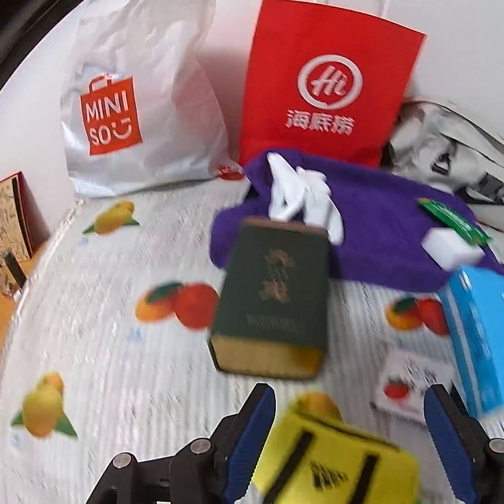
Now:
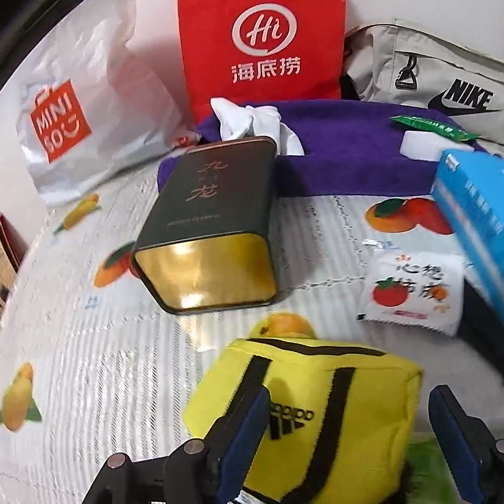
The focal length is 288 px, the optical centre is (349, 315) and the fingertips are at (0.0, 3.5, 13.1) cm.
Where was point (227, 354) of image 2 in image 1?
[280, 423]
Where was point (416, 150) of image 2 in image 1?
[437, 251]
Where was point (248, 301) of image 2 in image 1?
[288, 375]
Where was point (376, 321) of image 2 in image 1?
[384, 411]
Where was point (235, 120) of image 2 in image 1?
[291, 189]
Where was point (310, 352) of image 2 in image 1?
[344, 434]
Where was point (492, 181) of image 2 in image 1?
[492, 307]
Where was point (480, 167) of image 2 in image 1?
[486, 290]
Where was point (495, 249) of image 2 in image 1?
[479, 367]
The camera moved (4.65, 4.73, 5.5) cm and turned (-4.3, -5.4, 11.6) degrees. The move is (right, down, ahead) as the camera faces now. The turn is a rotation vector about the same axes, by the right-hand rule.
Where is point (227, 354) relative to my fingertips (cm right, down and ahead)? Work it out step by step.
In image 1: (280, 423)
Lens distortion: small
Corrected for the turn = (280, 423) rotated by (4.3, 5.4, -11.6) degrees = (329, 406)
Disparity in x = 329 - 227 = 102 px
Pixels from centre = 329 - 349 = -20 px
Depth = (focal length * move right - pixels from centre * move ahead) / disparity = (288 * 4.65 - (-20) * 5.5) / 102 = (1339.2 - (-110)) / 102 = 1449.2 / 102 = 14.2 cm
Right of the camera: about -6.4 cm
Down from the camera: about 2.0 cm
From the fingertips = (right, down, depth) - fingertips = (-6.4, 2.0, 14.2) - (0.0, 3.5, 13.1) = (-6.4, -1.5, 1.1) cm
Would closing now pinch that exact spot? no
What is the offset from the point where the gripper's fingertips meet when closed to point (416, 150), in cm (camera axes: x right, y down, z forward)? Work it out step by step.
In image 1: (437, 251)
Lens distortion: too large to triangulate
Depth by eye: about 26.4 cm
Right of the camera: about 7.1 cm
Down from the camera: about -17.6 cm
From the fingertips = (right, down, depth) - fingertips = (7.1, -17.6, 26.4) - (0.0, 3.5, 13.1) = (7.1, -21.1, 13.3) cm
Would closing now pinch that exact spot? no
